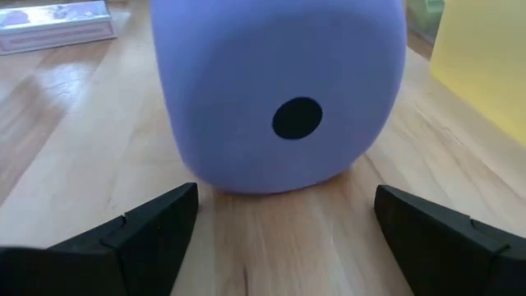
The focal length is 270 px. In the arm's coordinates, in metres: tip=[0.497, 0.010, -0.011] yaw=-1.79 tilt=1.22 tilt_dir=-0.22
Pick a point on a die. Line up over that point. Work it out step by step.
Die: pixel (279, 90)
Going straight down, the gripper lands at: (289, 194)
Error right in the image ≈ -0.006 m
Error up in the image ≈ -0.005 m, after correcting for the viewing angle (in raw pixels, the point is above the landing spot)
Image right, in the arm's axes = (cos(yaw), sin(yaw)) = (cos(-1.79), sin(-1.79)) = (-0.217, -0.976)
Image up, in the arm's axes = (-sin(yaw), cos(yaw)) = (0.976, -0.217)
Move = error right · image right + error up · image up = -0.006 · (-0.217, -0.976) + (-0.005) · (0.976, -0.217) = (-0.004, 0.007) m
Goal = tip + move = (0.497, 0.010) + (-0.004, 0.007) = (0.493, 0.017) m
Length of the move = √((-0.004)² + 0.007²) = 0.008 m
Already lined up (within 0.02 m)? 0.008 < 0.02, so yes
